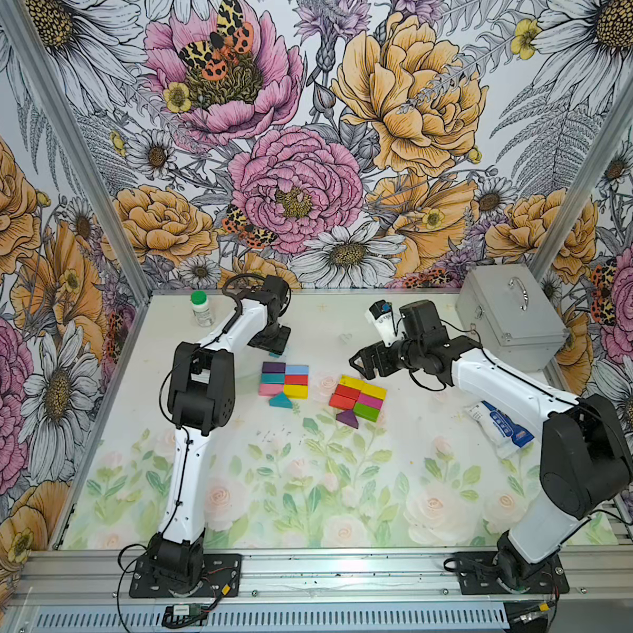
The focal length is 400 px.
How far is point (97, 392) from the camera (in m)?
1.029
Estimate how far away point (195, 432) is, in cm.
63.7
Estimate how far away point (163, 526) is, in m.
0.655
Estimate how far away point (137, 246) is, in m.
1.147
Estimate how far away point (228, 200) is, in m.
1.035
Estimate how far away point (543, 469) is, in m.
0.507
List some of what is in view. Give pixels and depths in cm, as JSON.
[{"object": "green block", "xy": [361, 410], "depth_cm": 97.8}, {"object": "magenta block", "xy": [366, 399], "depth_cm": 98.9}, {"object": "red block", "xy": [336, 400], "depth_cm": 98.5}, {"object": "red block", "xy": [349, 393], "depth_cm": 100.2}, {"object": "purple triangle block", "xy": [347, 417], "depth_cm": 95.0}, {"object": "yellow block long", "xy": [366, 389], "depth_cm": 101.9}]
